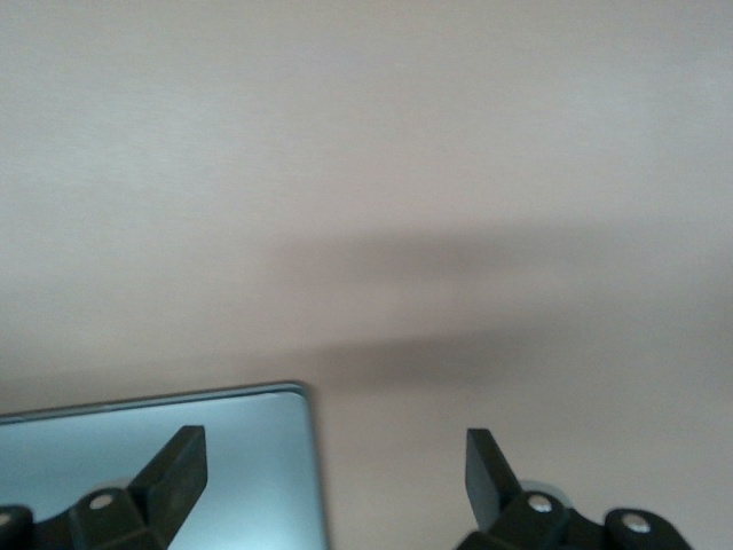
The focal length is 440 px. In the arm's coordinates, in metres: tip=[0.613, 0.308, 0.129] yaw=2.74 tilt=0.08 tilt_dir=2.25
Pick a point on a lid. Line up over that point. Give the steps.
Lid: pixel (103, 441)
Where the gripper would land: (337, 337)
Gap right in the image ≈ -0.151 m
Gap up in the image ≈ -0.061 m
Image right, in the arm's axes = (cos(yaw), sin(yaw)) = (cos(2.74), sin(2.74)) = (-0.920, 0.391)
Image up, in the arm's axes = (-sin(yaw), cos(yaw)) = (-0.391, -0.920)
Move = gap right × image right + gap up × image up = -0.151 × (-0.920, 0.391) + (-0.061) × (-0.391, -0.920) = (0.163, -0.003) m
Goal = tip + move = (0.613, 0.308) + (0.163, -0.003) = (0.776, 0.305) m
Distance to move = √(0.163² + (-0.003)²) = 0.163 m
Already lined up (within 0.02 m)? 0.163 ≥ 0.02, so no
